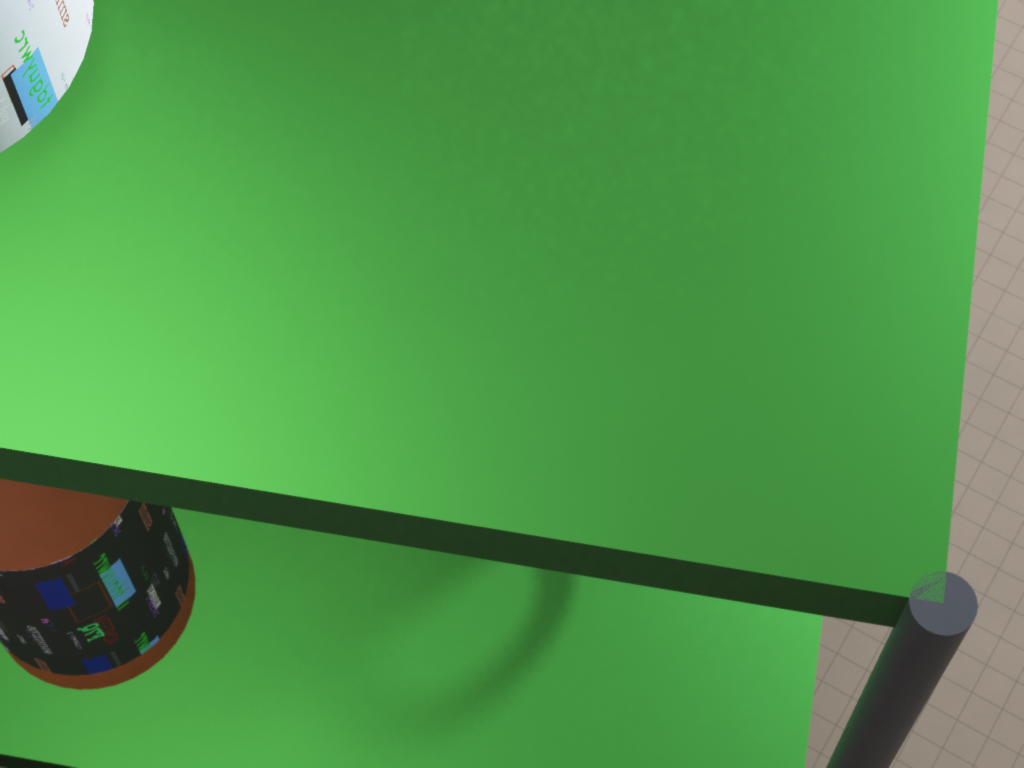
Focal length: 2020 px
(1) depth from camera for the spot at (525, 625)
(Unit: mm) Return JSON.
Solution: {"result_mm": 671}
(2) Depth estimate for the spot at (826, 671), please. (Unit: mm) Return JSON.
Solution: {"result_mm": 682}
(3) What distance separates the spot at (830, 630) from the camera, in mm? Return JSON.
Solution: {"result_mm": 689}
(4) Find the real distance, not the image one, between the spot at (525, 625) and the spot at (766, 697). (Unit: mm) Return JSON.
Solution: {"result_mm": 83}
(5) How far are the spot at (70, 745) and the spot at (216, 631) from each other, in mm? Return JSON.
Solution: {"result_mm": 59}
